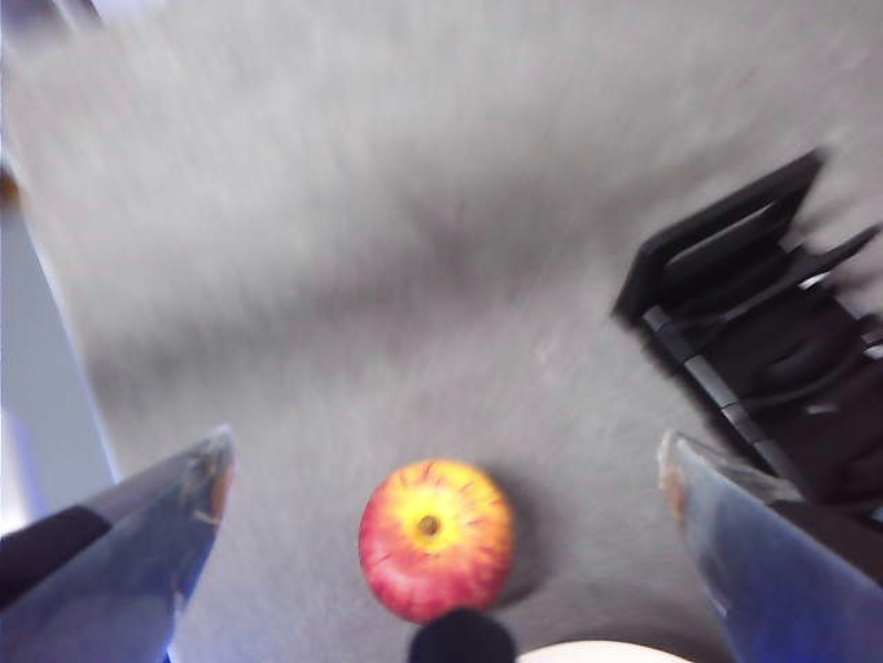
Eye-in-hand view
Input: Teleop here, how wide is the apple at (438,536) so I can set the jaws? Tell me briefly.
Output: I'd estimate 68 millimetres.
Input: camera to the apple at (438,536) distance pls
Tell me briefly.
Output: Depth: 265 millimetres.
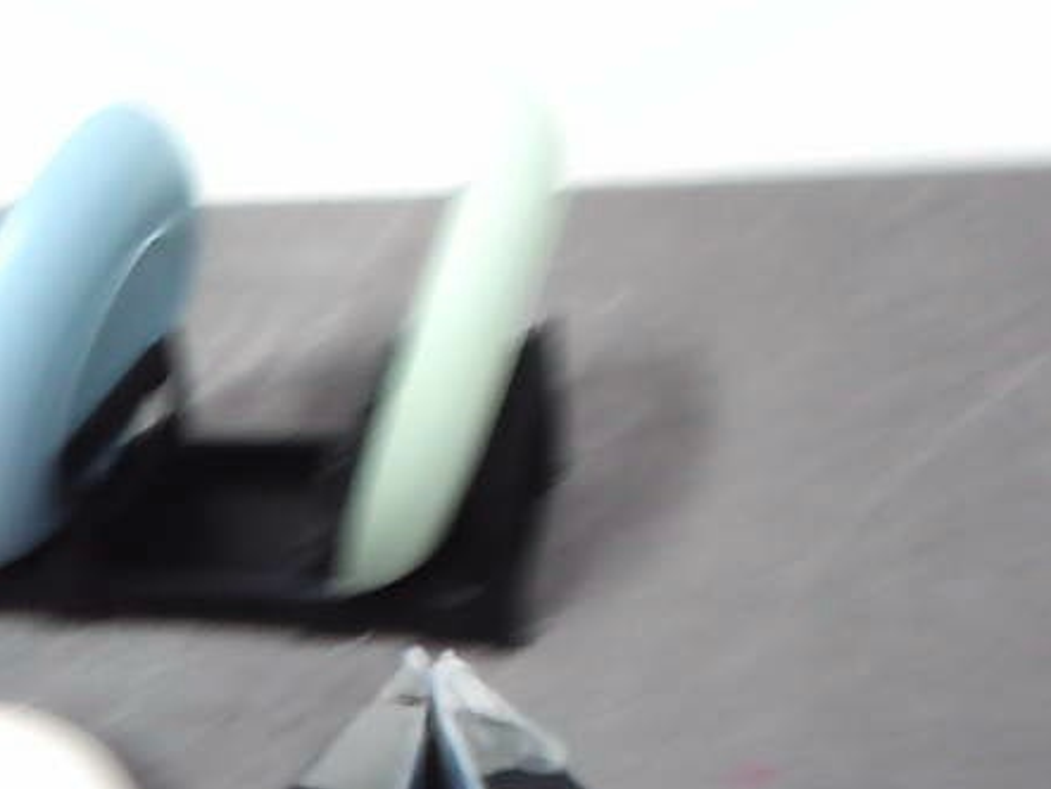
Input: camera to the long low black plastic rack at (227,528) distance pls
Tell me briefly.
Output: Depth: 483 millimetres.
